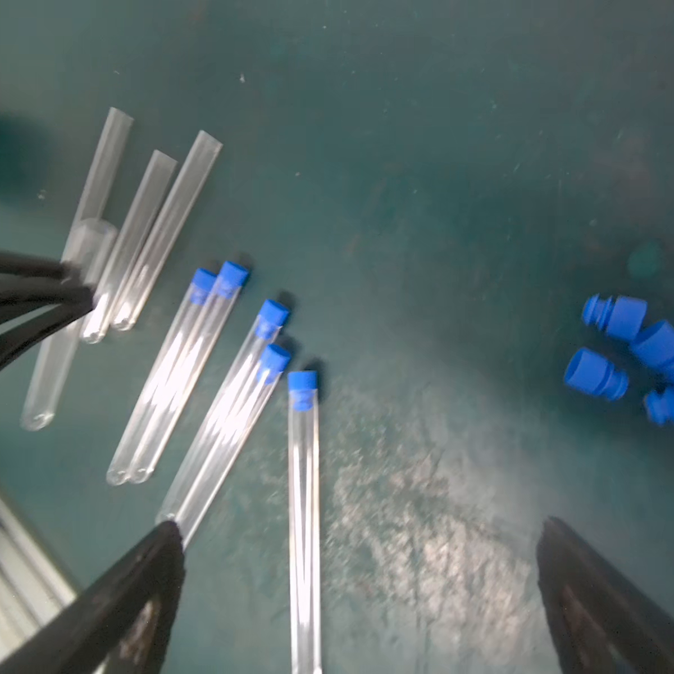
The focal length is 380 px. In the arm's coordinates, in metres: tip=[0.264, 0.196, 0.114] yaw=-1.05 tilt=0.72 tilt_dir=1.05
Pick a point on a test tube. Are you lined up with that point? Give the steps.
Test tube: pixel (153, 396)
Going straight down, the gripper lands at: (440, 467)
Error right in the image: about -0.205 m
Error up in the image: about 0.030 m
Image right, in the arm's axes = (cos(yaw), sin(yaw)) = (cos(-1.05), sin(-1.05)) = (0.498, -0.867)
Image up, in the arm's axes = (-sin(yaw), cos(yaw)) = (0.867, 0.498)
Move = error right * image right + error up * image up = -0.205 * (0.498, -0.867) + 0.030 * (0.867, 0.498) = (-0.076, 0.193) m
Target = tip + move = (0.264, 0.196) + (-0.076, 0.193) = (0.188, 0.389) m
Length of the move = sqrt((-0.076)^2 + 0.193^2) = 0.207 m
Lined up (within 0.02 m)? 0.207 >= 0.02, so no
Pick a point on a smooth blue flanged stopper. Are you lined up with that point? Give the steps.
Smooth blue flanged stopper: pixel (303, 380)
Going straight down, the gripper lands at: (440, 467)
Error right in the image: about -0.072 m
Error up in the image: about 0.040 m
Image right, in the arm's axes = (cos(yaw), sin(yaw)) = (cos(-1.05), sin(-1.05)) = (0.498, -0.867)
Image up, in the arm's axes = (-sin(yaw), cos(yaw)) = (0.867, 0.498)
Move = error right * image right + error up * image up = -0.072 * (0.498, -0.867) + 0.040 * (0.867, 0.498) = (-0.001, 0.082) m
Target = tip + move = (0.264, 0.196) + (-0.001, 0.082) = (0.263, 0.278) m
Length of the move = sqrt((-0.001)^2 + 0.082^2) = 0.082 m
Lined up (within 0.02 m)? 0.082 >= 0.02, so no
